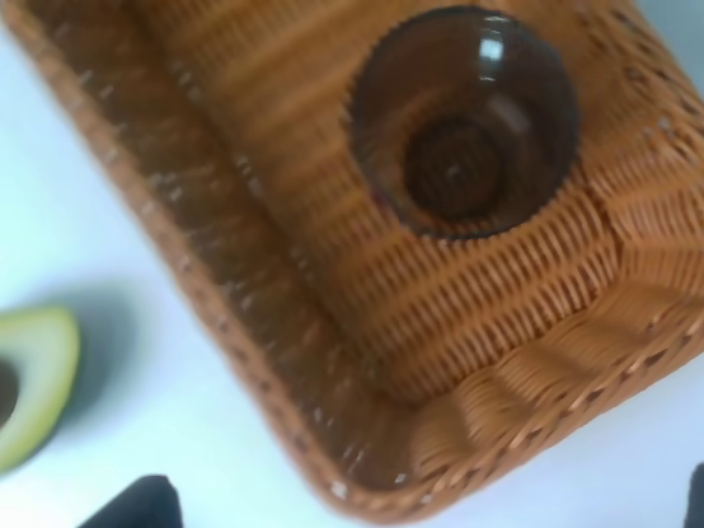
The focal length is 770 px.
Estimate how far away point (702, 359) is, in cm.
34.8
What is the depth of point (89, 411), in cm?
35.9
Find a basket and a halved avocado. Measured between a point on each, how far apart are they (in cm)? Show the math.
Basket: at (412, 365), depth: about 34.0 cm
Halved avocado: at (36, 342), depth: about 33.0 cm
Offset across the image: about 16.0 cm
Depth offset = 34.0 - 33.0 = 1.0 cm
Straight-line distance = sqrt(offset across the image^2 + depth offset^2) = sqrt(16.0^2 + 1.0^2) = 16.0 cm
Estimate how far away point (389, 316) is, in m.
0.339
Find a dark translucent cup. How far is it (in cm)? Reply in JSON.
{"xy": [465, 115], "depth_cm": 33.3}
